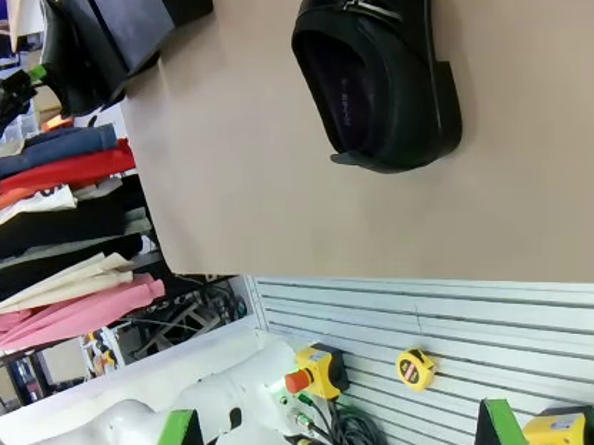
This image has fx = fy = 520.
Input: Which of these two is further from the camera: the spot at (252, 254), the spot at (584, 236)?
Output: the spot at (252, 254)
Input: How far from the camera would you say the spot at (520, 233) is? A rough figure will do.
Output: Maybe 370 millimetres.
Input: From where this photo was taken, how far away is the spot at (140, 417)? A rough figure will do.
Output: 871 millimetres from the camera.
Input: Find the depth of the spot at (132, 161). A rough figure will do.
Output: Roughly 1967 millimetres from the viewpoint.
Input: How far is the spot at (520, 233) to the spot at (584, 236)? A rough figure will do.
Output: Just about 56 millimetres.
